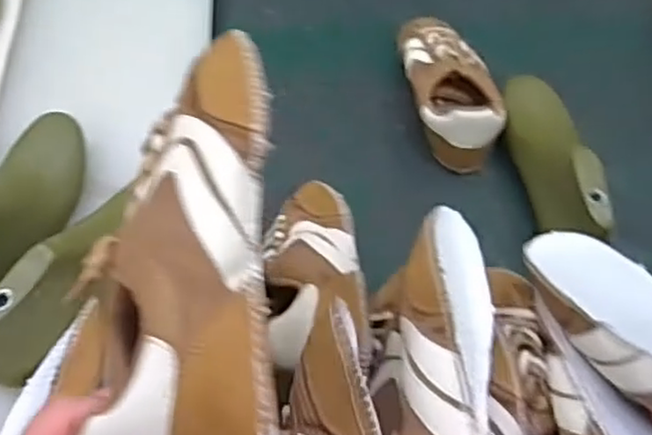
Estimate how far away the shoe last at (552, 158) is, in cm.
66.9
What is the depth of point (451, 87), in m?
0.722
